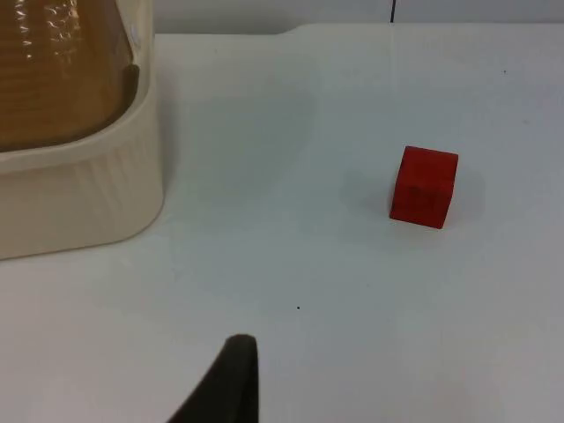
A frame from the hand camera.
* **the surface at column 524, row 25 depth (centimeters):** 71.7
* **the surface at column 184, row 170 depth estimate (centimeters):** 55.4
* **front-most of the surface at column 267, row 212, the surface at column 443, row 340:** surface at column 443, row 340
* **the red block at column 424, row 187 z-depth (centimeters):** 46.2
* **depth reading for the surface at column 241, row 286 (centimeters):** 45.6
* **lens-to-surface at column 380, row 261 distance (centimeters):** 46.9
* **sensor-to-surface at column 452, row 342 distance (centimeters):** 41.6
